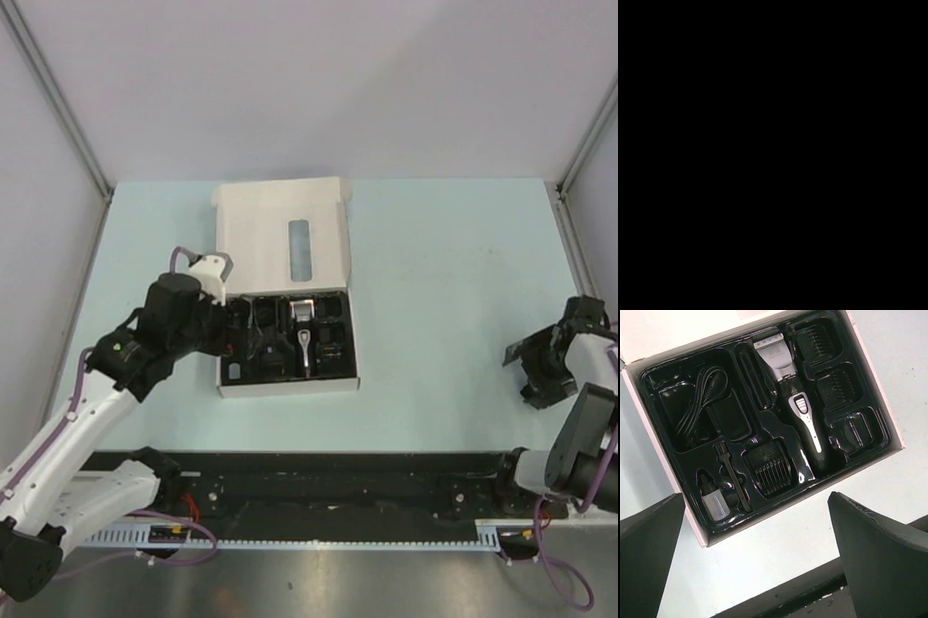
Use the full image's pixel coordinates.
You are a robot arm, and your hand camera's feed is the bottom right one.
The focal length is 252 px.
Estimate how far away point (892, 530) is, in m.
0.088
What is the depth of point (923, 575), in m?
0.065
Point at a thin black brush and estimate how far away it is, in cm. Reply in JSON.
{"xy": [731, 474], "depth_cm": 27.9}
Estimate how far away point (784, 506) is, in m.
0.285
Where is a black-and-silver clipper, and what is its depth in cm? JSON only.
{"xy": [798, 406], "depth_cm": 29.8}
